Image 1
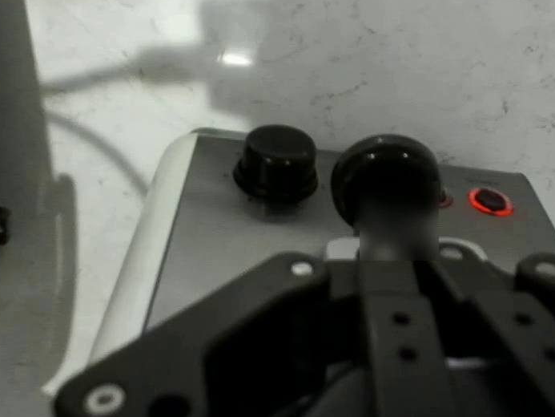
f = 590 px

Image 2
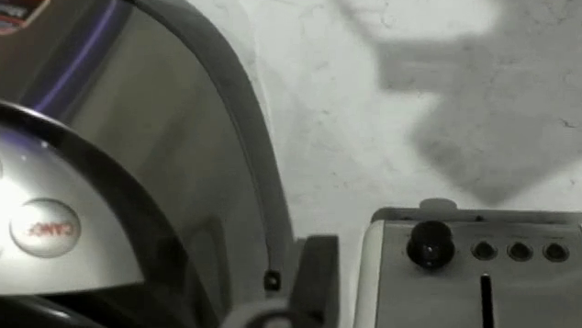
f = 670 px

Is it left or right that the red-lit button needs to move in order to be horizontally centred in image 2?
right

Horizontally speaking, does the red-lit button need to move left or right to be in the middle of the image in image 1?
left

